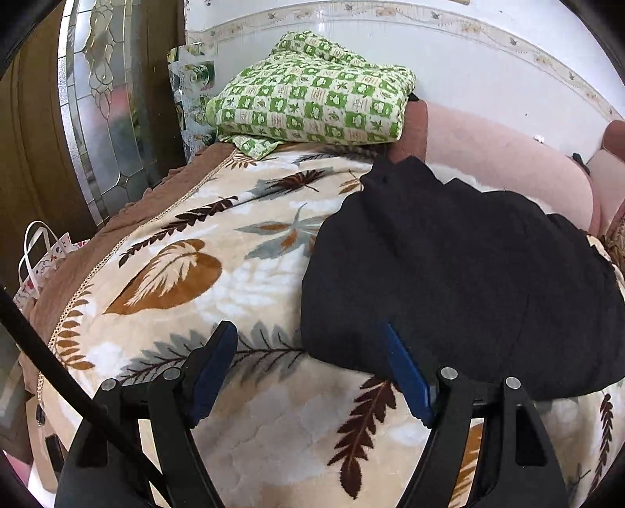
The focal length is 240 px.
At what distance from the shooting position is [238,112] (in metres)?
0.507

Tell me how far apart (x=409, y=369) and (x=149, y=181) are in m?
1.048

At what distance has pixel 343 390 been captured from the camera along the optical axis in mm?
173

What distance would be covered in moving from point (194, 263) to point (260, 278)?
0.274 ft

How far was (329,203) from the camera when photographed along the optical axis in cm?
40.4

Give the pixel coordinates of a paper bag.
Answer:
[42,254]

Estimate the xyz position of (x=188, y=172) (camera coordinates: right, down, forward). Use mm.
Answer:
(-300, -216, 504)

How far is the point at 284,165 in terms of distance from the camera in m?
0.509

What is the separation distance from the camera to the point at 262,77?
490mm

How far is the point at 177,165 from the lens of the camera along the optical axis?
0.854 meters

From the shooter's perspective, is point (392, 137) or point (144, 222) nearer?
point (144, 222)

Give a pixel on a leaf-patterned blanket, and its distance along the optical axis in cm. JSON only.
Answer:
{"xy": [219, 250], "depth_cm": 28.7}

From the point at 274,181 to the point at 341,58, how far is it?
20.28 inches

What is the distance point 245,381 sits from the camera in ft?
0.567

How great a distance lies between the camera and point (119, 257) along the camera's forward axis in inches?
11.13

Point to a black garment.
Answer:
(461, 269)

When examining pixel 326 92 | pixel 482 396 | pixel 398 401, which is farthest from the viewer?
pixel 326 92

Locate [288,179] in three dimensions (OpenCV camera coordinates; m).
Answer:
(-0.044, -0.153, 0.436)

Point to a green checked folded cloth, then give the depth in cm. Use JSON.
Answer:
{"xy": [312, 105], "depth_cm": 44.6}

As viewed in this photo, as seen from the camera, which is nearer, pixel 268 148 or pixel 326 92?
pixel 326 92

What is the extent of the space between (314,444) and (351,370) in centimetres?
7.2
